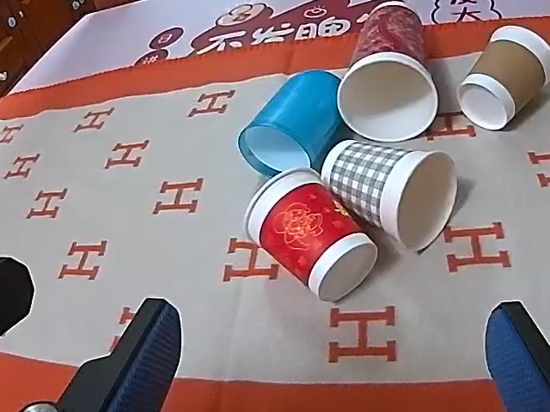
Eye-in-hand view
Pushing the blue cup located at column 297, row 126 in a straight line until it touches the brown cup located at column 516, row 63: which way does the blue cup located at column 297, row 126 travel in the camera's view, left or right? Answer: right
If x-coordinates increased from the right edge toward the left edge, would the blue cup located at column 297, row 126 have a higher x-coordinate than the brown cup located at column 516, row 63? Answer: yes
